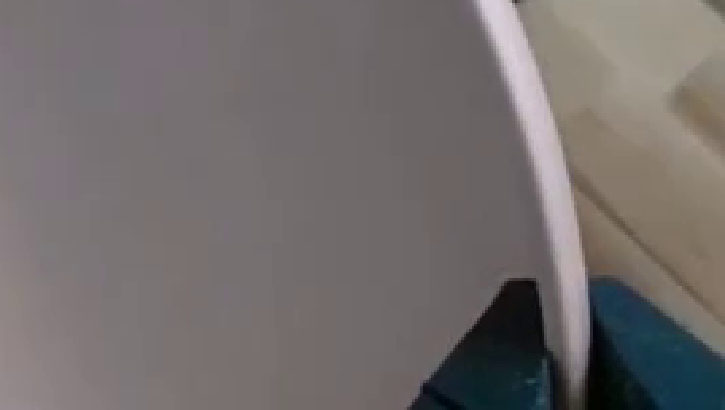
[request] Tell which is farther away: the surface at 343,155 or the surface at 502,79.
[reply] The surface at 343,155.
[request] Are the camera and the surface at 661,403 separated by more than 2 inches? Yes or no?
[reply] Yes.
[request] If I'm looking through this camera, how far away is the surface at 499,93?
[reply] 3.3 inches.
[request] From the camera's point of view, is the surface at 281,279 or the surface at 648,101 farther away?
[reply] The surface at 648,101.
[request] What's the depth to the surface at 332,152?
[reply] 5.3 inches.
